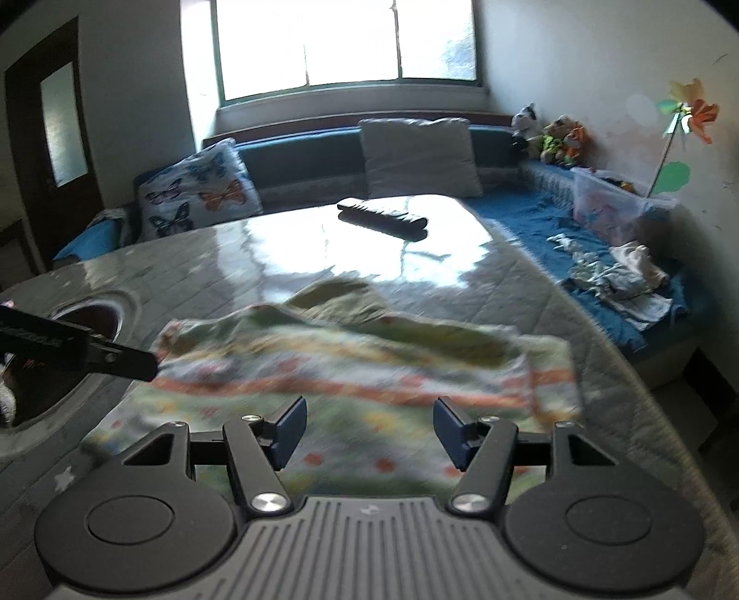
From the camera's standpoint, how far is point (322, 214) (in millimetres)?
537

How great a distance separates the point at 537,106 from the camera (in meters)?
1.64

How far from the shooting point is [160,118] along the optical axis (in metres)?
1.49

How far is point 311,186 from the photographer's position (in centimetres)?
173.1

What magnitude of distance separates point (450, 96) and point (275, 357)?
2.71 metres

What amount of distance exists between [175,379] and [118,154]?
2245 millimetres

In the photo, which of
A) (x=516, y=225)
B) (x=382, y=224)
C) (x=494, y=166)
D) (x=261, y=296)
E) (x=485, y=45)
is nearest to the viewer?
(x=261, y=296)

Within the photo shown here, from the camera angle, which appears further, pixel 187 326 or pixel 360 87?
pixel 360 87

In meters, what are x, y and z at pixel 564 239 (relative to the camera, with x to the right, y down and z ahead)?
(0.701, -0.289, 1.074)

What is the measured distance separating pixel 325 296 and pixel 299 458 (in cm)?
16.3

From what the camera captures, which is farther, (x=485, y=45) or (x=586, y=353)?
(x=485, y=45)

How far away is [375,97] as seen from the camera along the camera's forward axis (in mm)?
2132

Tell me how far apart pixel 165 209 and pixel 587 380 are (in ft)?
5.78

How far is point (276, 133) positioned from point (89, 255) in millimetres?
1376

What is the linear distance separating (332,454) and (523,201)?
1711mm

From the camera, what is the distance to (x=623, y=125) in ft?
3.41

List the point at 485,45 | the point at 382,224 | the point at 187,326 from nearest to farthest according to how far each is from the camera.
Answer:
the point at 187,326 → the point at 382,224 → the point at 485,45

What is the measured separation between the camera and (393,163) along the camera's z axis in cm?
164.0

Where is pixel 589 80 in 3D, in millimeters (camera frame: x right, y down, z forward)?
(1095, -1202, 1126)

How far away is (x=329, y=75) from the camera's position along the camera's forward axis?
6.924ft

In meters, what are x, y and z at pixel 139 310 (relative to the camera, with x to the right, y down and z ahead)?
(-0.276, -0.011, 0.339)

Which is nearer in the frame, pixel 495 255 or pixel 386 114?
pixel 495 255

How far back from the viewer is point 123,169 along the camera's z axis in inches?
62.31
